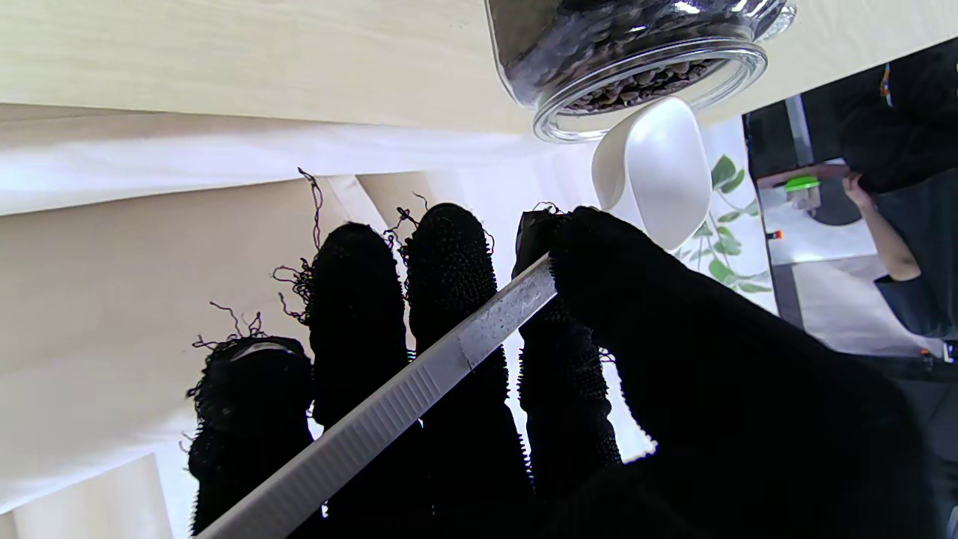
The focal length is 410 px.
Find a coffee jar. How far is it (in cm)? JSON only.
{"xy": [593, 55], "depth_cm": 15.3}
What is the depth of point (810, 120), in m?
2.265
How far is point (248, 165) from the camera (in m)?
0.413
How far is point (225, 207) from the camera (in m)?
0.394
